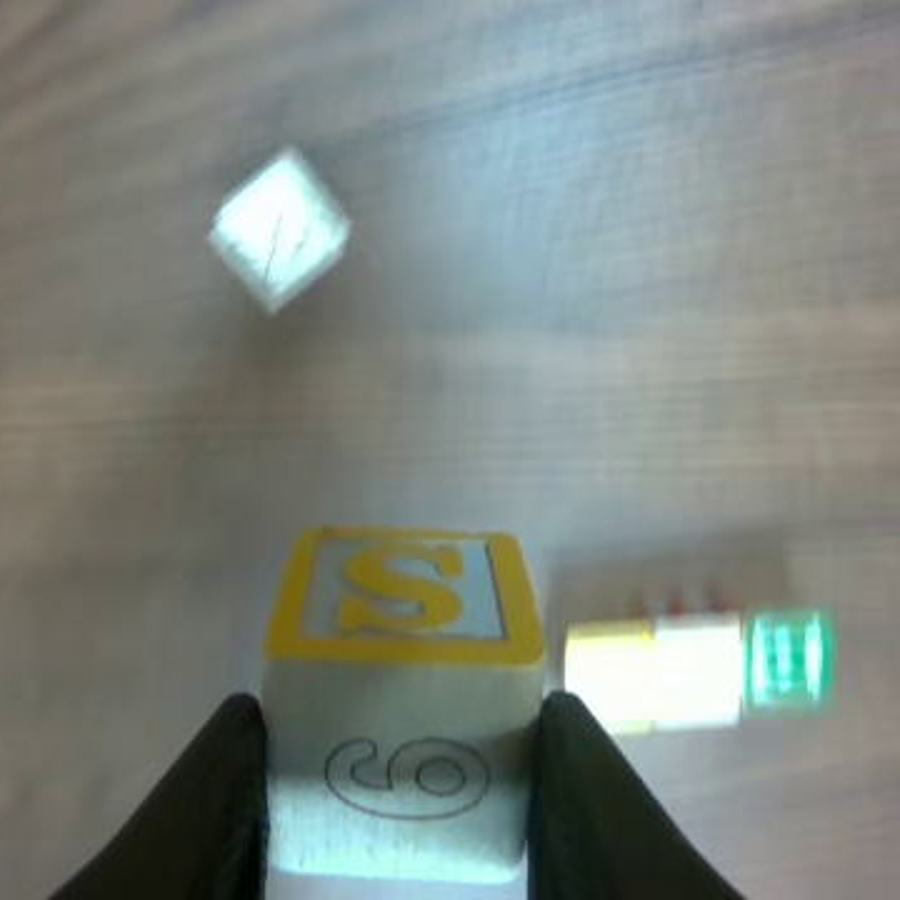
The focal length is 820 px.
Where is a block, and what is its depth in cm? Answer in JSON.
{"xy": [401, 691], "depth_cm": 8.4}
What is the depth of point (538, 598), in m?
0.30
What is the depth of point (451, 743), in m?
0.09
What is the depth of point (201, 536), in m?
0.30
